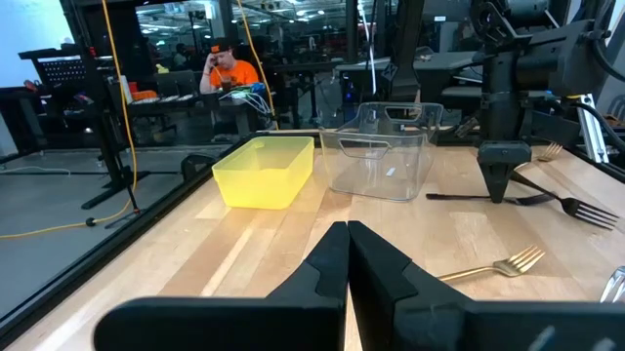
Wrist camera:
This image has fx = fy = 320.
<question>With left and right reversed by mistake, which of the gold fork @ (513, 266) or the silver fork @ (608, 291) would be picked as 'the one on the left'?</question>
<answer>the silver fork</answer>
<question>If a laser pointer held at the silver fork @ (608, 291) put its dot on the gold fork @ (513, 266), in which direction across the image was it shining, left or right?</question>
<answer>left</answer>
